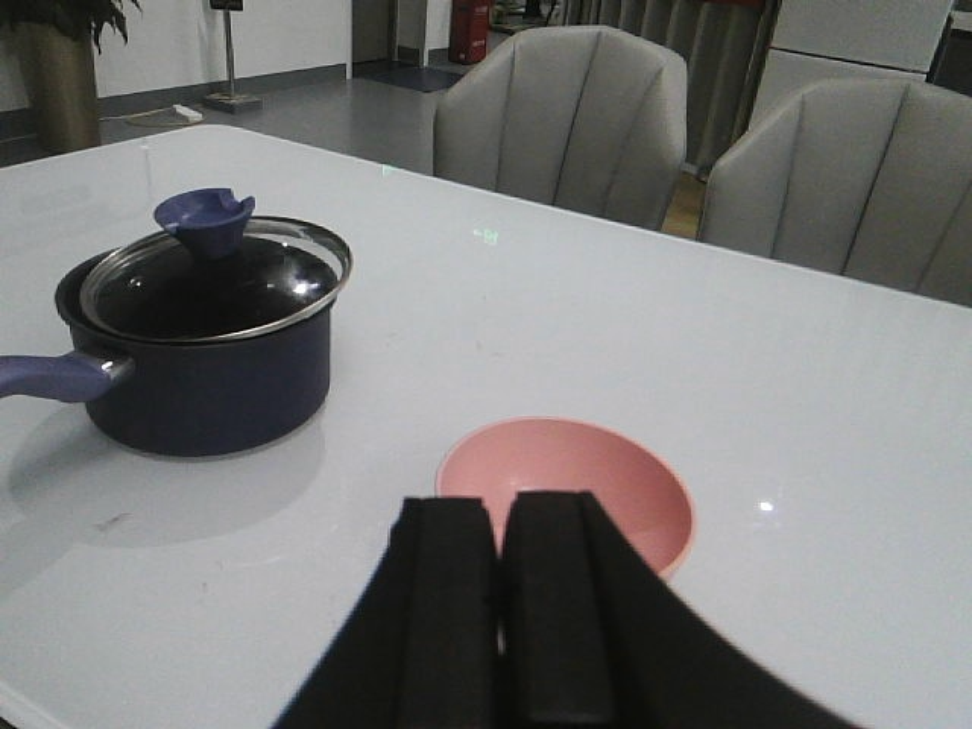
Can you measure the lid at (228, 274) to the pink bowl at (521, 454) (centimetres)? 22.0 centimetres
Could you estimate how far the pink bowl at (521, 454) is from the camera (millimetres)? 445 millimetres
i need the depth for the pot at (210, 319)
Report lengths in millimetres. 450 millimetres
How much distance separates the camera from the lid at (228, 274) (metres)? 0.481 metres
